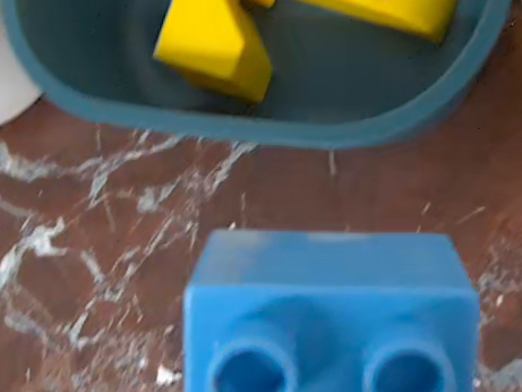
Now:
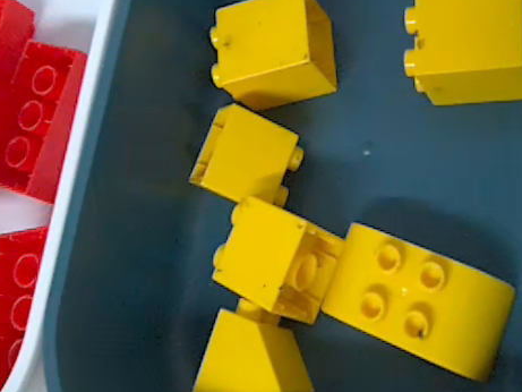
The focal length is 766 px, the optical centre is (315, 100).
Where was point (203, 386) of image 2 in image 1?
[163, 49]
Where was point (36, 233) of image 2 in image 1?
out of view
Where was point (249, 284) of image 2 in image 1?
out of view
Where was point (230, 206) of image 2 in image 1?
out of view
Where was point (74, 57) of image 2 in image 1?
out of view
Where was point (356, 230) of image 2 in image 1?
out of view
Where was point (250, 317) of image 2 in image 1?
out of view
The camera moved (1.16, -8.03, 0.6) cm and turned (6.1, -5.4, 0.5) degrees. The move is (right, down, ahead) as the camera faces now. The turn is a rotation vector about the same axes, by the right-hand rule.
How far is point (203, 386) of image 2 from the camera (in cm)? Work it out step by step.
In image 1: (163, 49)
Lens distortion: small, but non-square pixels can throw off triangulation
Depth by eye: about 26.3 cm
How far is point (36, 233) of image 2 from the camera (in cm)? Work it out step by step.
In image 1: out of view, so can't triangulate
Depth by eye: about 32.0 cm
